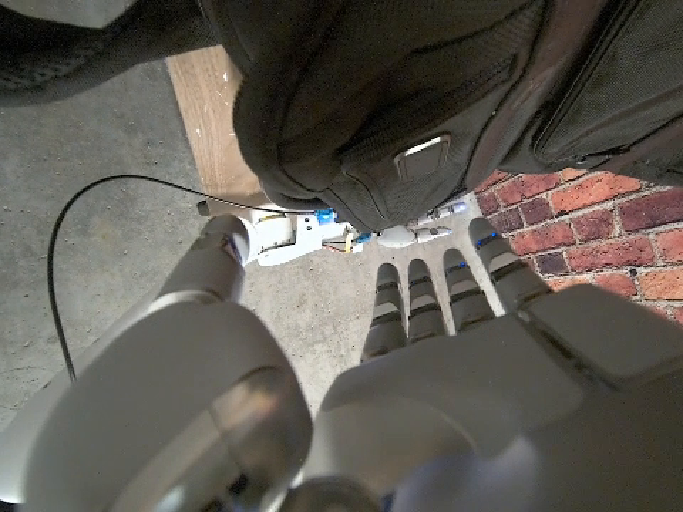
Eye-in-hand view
point column 327, row 67 z-depth: 8.9 cm
point column 188, row 191 farther than point column 653, row 114 by: 69.6 cm
lens-to-point column 666, row 226 distance: 53.5 cm
point column 22, row 356 distance to camera: 75.1 cm
d(point column 653, row 114, point column 666, row 226): 54.7 cm
